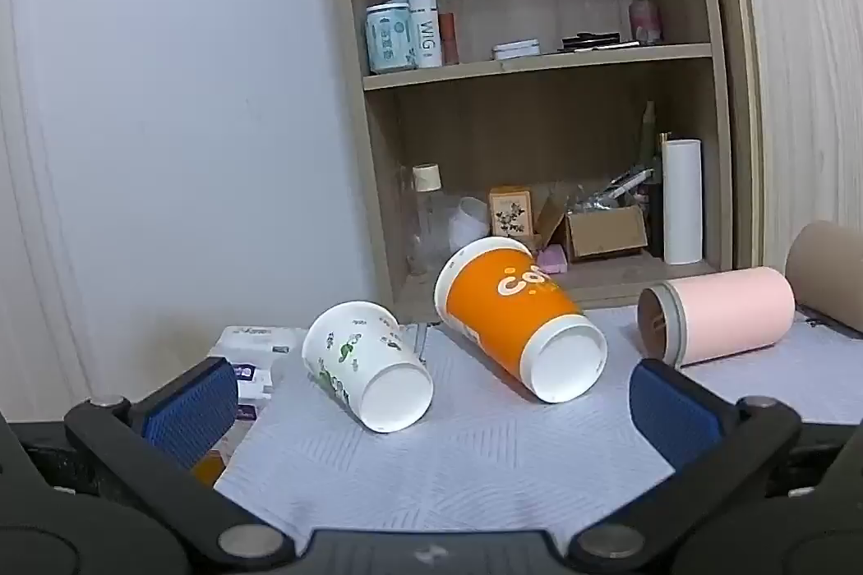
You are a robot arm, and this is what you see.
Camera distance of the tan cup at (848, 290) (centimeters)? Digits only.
39.1
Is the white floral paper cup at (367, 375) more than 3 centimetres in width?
Yes
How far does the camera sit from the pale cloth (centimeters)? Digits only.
33.7
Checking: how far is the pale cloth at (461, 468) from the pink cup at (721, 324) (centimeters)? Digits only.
20.7
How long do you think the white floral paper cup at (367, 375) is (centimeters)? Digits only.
10.0
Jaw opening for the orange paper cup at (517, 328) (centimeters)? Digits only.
7.1
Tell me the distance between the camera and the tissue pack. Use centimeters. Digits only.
102.7
